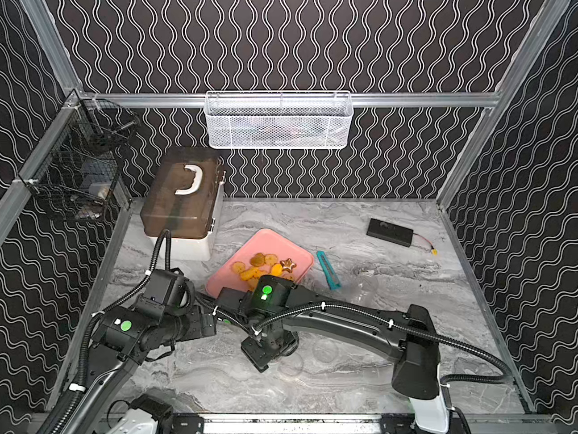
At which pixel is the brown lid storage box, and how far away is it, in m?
(184, 194), 0.963 m
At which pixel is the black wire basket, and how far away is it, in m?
(75, 168), 0.956 m
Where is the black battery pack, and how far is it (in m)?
(380, 229), 1.120 m
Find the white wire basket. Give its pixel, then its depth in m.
(264, 116), 0.608 m
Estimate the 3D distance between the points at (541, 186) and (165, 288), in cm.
89.1
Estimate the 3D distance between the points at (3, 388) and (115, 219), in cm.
63.7
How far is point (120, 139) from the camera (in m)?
0.913
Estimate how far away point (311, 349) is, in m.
0.887
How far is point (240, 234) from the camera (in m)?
1.126
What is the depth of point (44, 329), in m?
0.823
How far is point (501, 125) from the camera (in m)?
0.957
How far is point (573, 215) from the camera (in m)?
0.711
